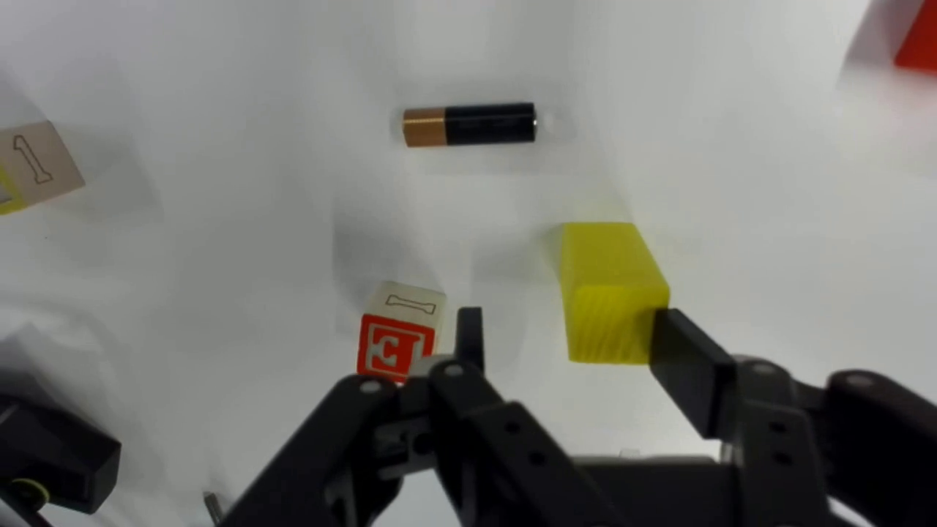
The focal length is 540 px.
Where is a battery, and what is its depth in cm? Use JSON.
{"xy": [479, 124], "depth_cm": 18.5}
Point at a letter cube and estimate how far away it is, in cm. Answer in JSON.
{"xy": [398, 321], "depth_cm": 20.2}
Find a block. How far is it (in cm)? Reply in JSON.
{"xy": [613, 321], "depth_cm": 16.3}
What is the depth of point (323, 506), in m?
0.085
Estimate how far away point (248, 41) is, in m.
0.192
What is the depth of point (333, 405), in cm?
11.1
